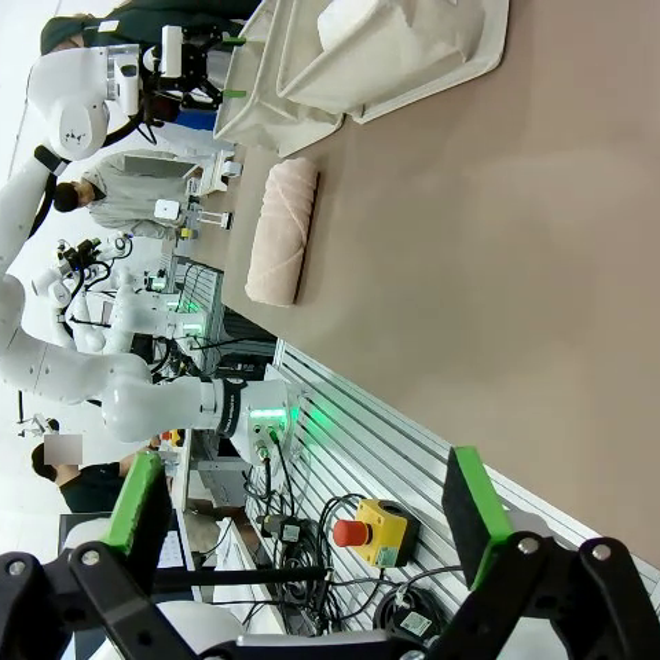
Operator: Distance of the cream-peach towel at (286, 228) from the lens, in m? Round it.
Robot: approximately 0.69 m
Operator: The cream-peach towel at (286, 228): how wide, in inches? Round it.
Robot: approximately 3 in
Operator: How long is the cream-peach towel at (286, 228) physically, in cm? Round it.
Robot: approximately 21 cm
